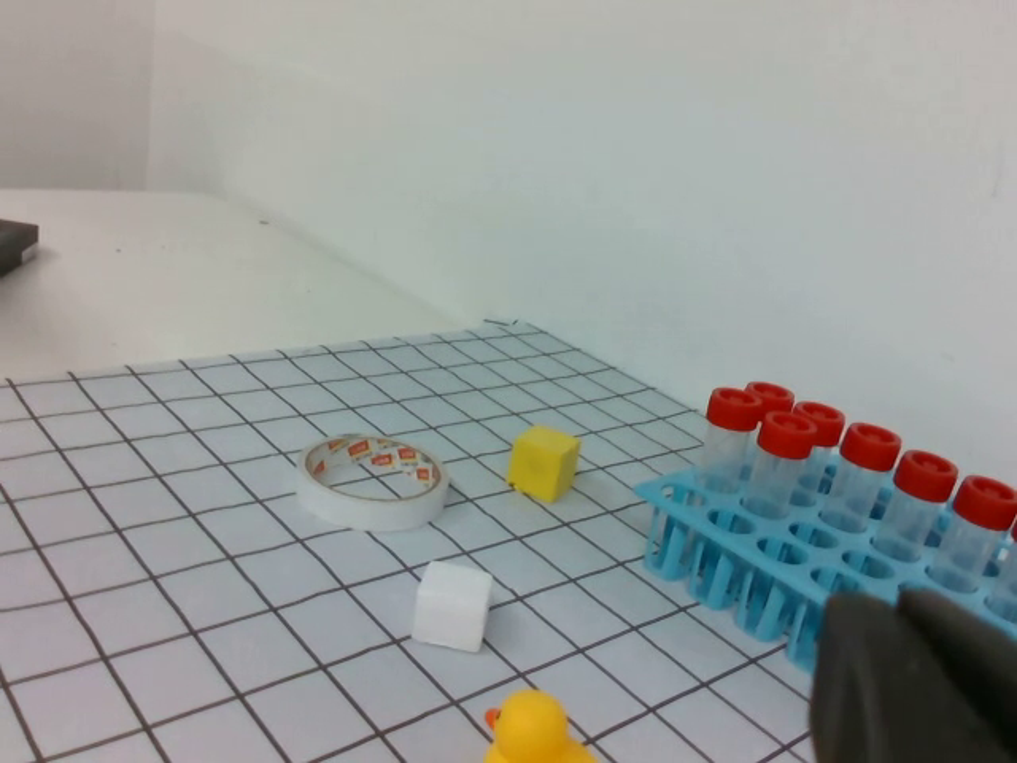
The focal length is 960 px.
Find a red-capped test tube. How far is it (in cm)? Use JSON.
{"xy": [924, 477], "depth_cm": 49.4}
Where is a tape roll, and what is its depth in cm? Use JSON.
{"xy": [337, 468], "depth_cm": 60.4}
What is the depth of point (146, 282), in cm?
97.7
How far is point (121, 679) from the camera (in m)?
0.408
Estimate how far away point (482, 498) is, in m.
0.609
